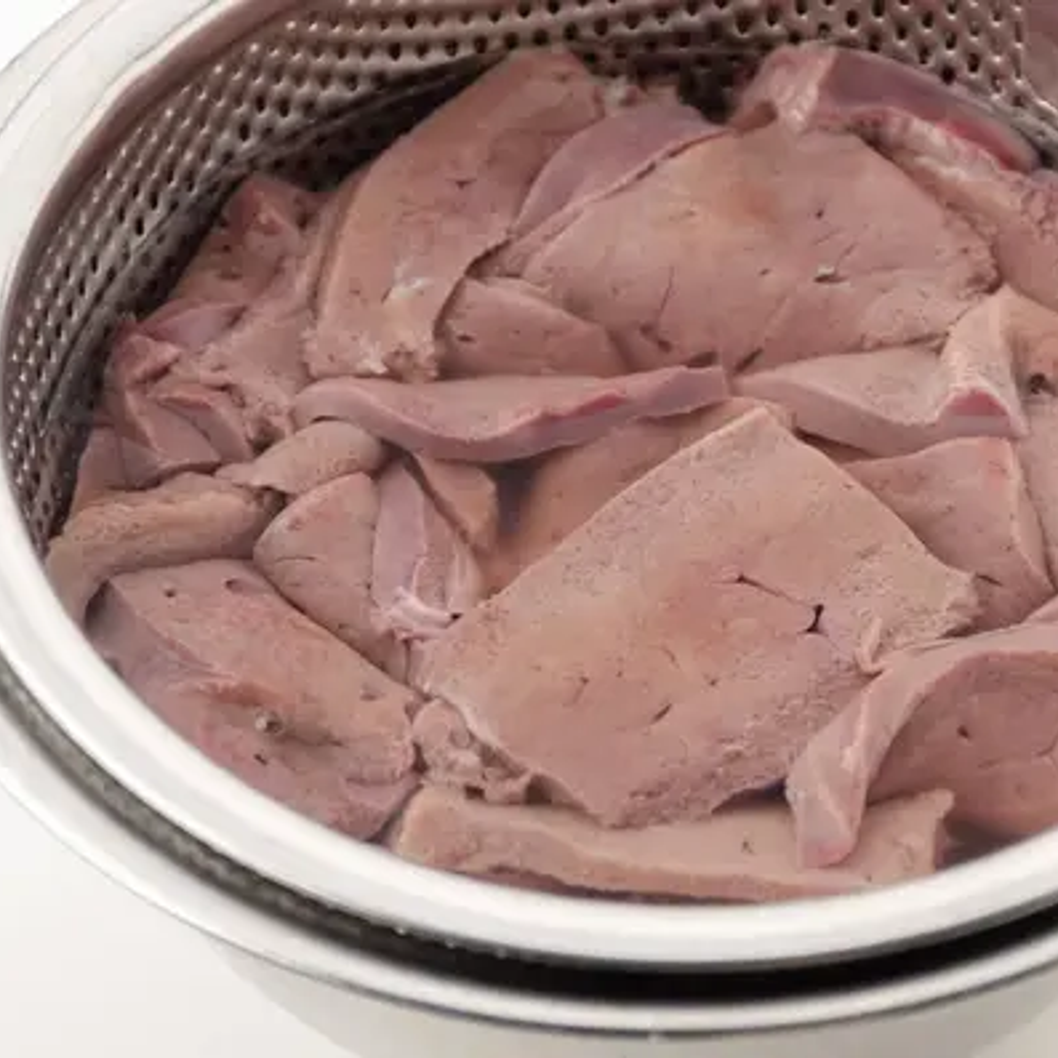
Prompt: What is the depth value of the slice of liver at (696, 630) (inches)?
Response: 17.9 inches.

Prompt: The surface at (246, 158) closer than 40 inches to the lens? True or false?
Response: True.

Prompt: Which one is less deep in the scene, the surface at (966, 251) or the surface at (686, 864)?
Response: The surface at (686, 864).

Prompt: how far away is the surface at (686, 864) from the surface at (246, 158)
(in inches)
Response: 6.6 inches.

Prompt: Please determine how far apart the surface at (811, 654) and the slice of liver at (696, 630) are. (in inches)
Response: 0.7 inches.

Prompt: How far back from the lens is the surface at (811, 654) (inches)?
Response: 17.9 inches.

